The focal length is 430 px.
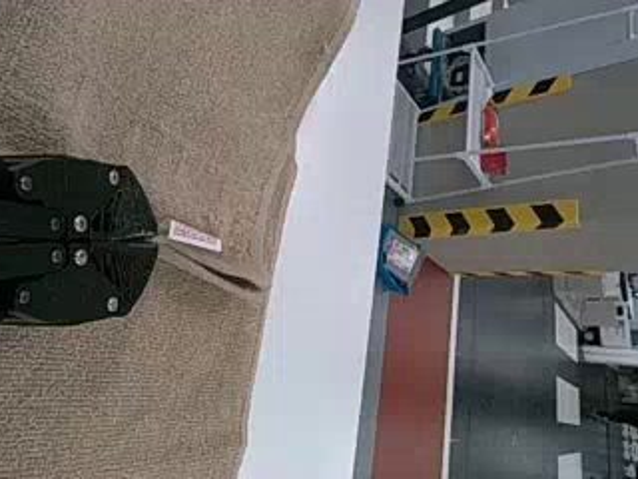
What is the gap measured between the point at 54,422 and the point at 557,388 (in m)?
6.553

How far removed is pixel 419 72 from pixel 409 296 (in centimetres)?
127.1

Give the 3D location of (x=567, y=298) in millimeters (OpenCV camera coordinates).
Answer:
(3566, 847, 6348)

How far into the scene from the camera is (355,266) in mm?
377

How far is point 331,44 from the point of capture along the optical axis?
34.2 centimetres

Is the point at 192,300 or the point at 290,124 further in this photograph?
the point at 290,124

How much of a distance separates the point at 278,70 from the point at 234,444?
0.238 meters

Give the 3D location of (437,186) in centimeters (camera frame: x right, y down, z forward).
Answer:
(57.9, -25.9, 214.6)

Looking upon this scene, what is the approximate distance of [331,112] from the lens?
0.363m

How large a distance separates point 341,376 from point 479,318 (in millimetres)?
3239

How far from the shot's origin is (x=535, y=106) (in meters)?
2.025

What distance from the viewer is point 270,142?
0.925 feet

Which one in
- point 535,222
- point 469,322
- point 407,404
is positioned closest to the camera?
point 535,222

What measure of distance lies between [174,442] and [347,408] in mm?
173

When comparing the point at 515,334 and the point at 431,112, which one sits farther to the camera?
the point at 515,334

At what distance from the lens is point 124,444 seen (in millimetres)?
195

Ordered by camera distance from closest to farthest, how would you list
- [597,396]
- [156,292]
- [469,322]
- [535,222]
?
[156,292]
[535,222]
[469,322]
[597,396]

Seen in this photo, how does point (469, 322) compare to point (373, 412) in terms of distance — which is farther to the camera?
point (469, 322)

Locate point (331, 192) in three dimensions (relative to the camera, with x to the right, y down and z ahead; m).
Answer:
(0.010, -0.038, 0.356)

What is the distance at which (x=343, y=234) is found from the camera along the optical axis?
1.200 feet

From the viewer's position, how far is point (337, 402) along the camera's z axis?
1.126 feet

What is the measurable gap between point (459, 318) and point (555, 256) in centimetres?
94.8

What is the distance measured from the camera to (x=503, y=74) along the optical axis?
2169 millimetres
